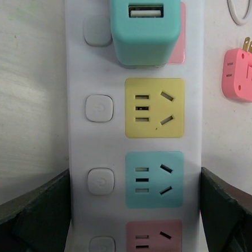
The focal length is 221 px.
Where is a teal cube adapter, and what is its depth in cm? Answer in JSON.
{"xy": [145, 31], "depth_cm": 8.6}
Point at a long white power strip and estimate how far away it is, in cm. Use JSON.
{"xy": [191, 141], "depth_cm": 12.7}
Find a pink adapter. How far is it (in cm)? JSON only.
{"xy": [242, 75], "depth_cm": 24.8}
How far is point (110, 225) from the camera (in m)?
0.127
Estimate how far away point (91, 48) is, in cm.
12.0
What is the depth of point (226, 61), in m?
0.247
